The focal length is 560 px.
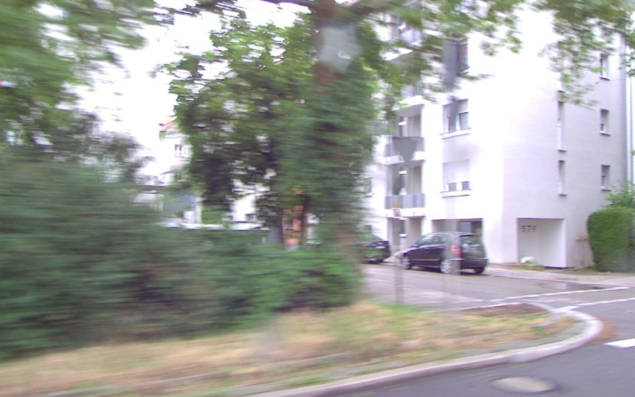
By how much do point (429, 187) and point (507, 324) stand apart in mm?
20793

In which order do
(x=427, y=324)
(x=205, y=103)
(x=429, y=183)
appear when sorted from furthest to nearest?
1. (x=429, y=183)
2. (x=205, y=103)
3. (x=427, y=324)

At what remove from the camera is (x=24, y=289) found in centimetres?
460

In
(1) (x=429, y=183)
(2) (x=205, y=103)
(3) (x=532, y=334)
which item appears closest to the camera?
(3) (x=532, y=334)

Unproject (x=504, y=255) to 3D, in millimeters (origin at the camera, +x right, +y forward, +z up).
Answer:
(7992, 24549, -2360)

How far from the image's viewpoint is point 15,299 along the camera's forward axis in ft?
14.9

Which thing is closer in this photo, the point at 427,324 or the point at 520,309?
the point at 427,324

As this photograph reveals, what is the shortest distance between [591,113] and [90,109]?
82.9ft

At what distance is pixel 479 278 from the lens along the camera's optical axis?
1769 centimetres

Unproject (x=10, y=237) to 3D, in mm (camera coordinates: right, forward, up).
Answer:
(-2529, 4454, -310)

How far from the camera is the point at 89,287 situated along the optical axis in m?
4.86

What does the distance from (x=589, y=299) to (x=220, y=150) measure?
9.05 metres

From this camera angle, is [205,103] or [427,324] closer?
[427,324]

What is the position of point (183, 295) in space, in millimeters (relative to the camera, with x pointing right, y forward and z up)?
(-1431, 5856, -999)

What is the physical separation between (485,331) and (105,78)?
6.78m

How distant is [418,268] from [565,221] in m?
10.1

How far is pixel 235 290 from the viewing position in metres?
6.56

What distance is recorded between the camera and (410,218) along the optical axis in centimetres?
3089

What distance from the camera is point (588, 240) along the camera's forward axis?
2512cm

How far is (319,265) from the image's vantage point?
22.6ft

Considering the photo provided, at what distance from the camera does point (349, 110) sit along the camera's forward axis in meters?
7.10

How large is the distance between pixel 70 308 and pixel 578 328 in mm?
6336

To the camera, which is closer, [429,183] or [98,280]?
[98,280]
